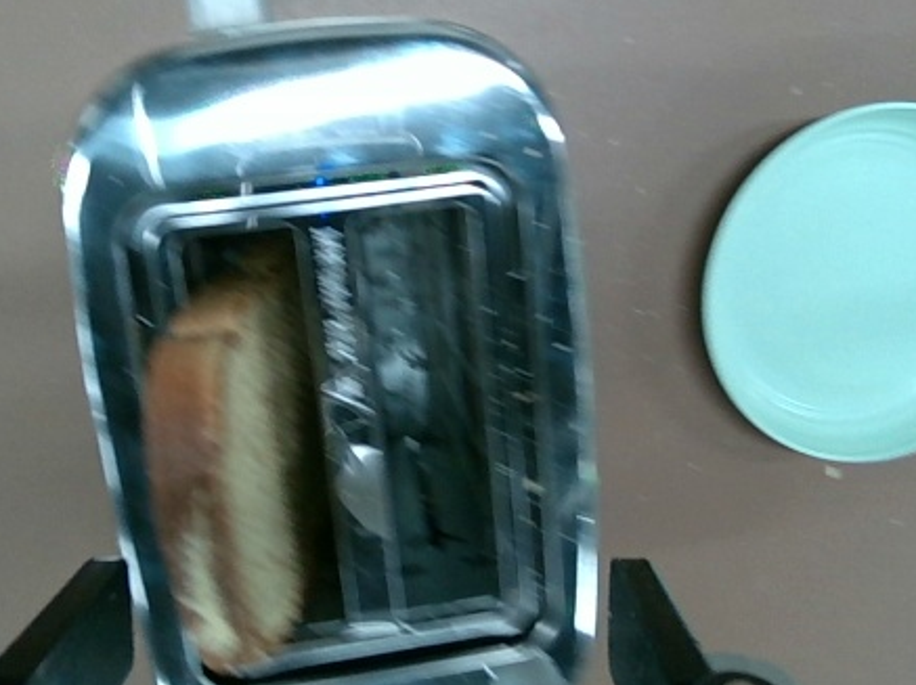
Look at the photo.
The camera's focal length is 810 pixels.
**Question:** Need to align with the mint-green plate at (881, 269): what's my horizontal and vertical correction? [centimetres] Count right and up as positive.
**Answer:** (26.7, 3.6)

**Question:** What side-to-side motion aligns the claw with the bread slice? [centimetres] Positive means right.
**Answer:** -3.9

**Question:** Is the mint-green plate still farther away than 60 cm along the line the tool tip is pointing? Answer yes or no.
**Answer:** No.

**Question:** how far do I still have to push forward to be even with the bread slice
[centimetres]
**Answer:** 4.9

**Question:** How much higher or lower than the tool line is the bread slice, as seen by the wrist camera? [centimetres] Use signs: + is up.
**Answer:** 1.4

